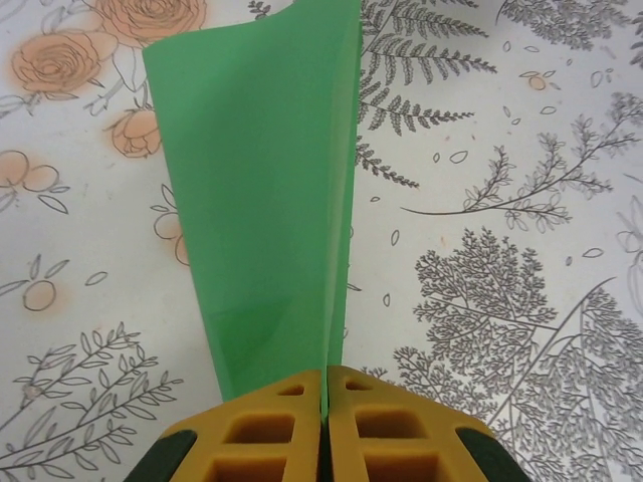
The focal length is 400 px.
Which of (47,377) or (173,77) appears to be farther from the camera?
(173,77)

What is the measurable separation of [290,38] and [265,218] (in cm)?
7.1

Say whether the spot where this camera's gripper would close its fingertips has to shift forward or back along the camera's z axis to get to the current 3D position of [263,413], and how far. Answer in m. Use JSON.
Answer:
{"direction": "back", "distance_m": 0.022}

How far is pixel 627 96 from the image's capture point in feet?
0.574

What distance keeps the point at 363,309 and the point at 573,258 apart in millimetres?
81

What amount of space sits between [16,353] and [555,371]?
156 mm

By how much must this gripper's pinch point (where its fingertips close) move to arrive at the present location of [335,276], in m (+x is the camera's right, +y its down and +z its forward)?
(0.004, -0.024, 0.028)

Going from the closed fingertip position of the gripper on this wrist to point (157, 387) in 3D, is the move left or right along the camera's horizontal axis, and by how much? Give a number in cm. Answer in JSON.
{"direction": "left", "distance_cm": 4.4}

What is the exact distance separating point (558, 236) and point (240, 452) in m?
0.134

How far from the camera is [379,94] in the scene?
15.2cm

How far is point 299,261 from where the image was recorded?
0.116 m

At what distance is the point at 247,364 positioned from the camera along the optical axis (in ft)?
0.353

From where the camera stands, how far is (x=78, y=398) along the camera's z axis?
0.101 metres

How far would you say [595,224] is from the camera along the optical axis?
14.7 cm

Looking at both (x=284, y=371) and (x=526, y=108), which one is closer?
(x=284, y=371)

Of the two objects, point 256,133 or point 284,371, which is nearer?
point 284,371

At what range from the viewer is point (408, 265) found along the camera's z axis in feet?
0.422

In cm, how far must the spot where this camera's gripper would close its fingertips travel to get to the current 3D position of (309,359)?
1.5

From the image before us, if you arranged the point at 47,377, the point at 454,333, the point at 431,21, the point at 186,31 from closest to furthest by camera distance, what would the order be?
the point at 47,377, the point at 454,333, the point at 186,31, the point at 431,21

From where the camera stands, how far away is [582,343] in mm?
129

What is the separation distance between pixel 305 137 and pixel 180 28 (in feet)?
0.227

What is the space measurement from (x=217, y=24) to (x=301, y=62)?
41mm

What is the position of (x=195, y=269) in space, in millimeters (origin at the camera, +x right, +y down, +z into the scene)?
(-36, 8, 117)

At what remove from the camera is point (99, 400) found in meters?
0.101

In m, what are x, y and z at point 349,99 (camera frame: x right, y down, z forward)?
(0.012, -0.052, 0.146)

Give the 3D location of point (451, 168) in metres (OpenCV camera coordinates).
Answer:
(0.050, -0.027, 0.145)

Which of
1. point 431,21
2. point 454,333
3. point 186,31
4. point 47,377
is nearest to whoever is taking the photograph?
point 47,377
